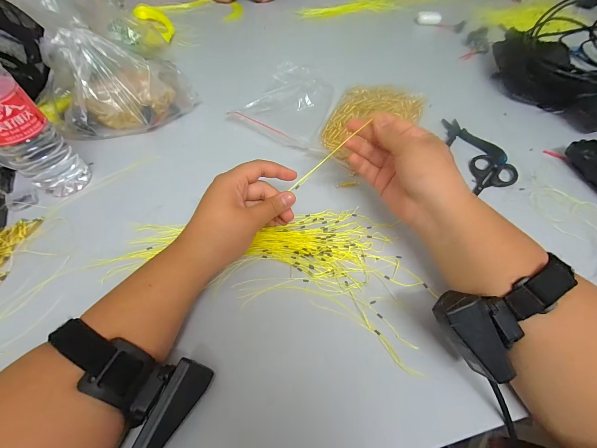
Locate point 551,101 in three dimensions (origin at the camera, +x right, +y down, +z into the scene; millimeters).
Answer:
(466, -226, 512)

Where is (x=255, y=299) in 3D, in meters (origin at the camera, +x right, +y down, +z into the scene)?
(-0.044, 0.079, 0.288)

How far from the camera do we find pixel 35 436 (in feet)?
0.537

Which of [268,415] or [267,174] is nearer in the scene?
[268,415]

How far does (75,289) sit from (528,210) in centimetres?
55.1

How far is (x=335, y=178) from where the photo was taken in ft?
1.271

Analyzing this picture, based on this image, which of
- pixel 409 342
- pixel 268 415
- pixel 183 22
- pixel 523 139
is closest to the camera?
pixel 268 415

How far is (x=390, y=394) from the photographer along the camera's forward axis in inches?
9.74

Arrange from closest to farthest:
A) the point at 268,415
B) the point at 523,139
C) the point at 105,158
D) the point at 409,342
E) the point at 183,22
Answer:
the point at 268,415 < the point at 409,342 < the point at 105,158 < the point at 523,139 < the point at 183,22

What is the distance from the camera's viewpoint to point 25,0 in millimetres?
453

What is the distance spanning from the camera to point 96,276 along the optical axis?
29.9 cm

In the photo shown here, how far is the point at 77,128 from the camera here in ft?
1.341

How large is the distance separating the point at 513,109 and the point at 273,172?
49.9 centimetres

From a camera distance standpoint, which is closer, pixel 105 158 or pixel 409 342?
pixel 409 342

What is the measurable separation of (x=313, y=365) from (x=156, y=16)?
831 millimetres

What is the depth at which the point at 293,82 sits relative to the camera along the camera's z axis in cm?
52.0

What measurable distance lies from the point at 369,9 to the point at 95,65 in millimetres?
675

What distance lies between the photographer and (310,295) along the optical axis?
293 mm

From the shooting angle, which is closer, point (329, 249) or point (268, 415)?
point (268, 415)

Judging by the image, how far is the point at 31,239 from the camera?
0.323 meters

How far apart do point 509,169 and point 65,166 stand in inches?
24.25

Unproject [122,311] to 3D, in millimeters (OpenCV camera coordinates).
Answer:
(-131, 65, 206)

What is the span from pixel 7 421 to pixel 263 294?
190 millimetres
